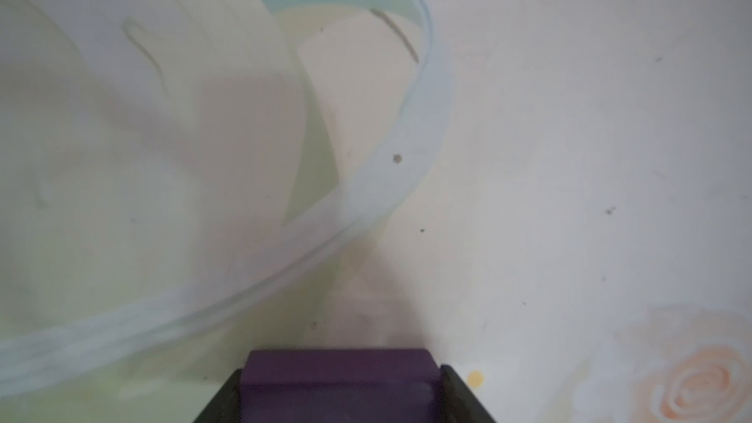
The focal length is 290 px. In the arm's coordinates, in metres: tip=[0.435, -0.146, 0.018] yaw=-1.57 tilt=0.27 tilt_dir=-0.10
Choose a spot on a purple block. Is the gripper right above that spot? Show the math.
Purple block: pixel (332, 408)
Where the gripper would land: (344, 385)
Offset right in the picture ~ -0.004 m
Offset up in the picture ~ 0.002 m
Picture right, in the arm's axes = (cos(yaw), sin(yaw)) = (cos(-1.57), sin(-1.57)) = (0.001, -1.000)
Picture up, in the arm's axes = (-sin(yaw), cos(yaw)) = (1.000, 0.001)
Move = offset right * picture right + offset up * picture up = -0.004 * (0.001, -1.000) + 0.002 * (1.000, 0.001) = (0.002, 0.004) m
Goal = tip + move = (0.435, -0.146) + (0.002, 0.004) = (0.437, -0.142) m
Length of the move = sqrt(0.002**2 + 0.004**2) = 0.004 m
Lined up (within 0.02 m)? 0.004 < 0.02, so yes
